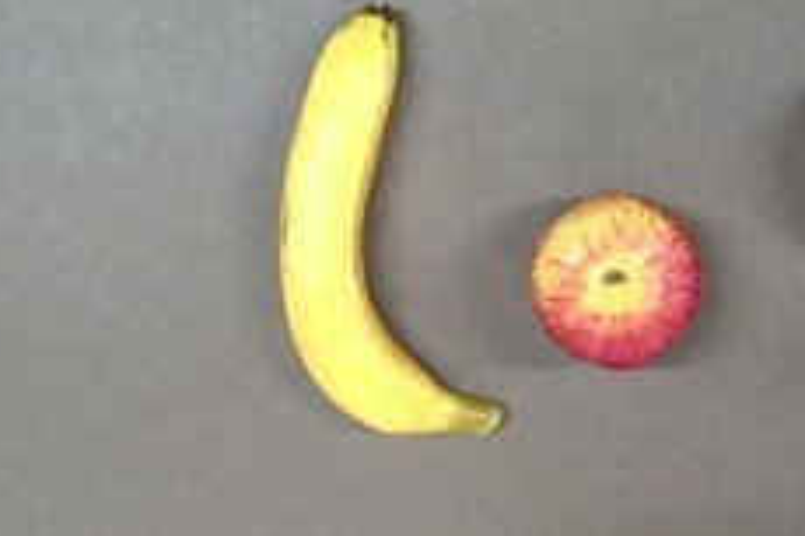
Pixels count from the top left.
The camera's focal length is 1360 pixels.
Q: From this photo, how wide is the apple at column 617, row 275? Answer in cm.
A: 7 cm
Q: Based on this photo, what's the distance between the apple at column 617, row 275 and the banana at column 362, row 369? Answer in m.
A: 0.12 m
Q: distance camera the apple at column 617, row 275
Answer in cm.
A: 55 cm
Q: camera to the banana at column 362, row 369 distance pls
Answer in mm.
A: 603 mm
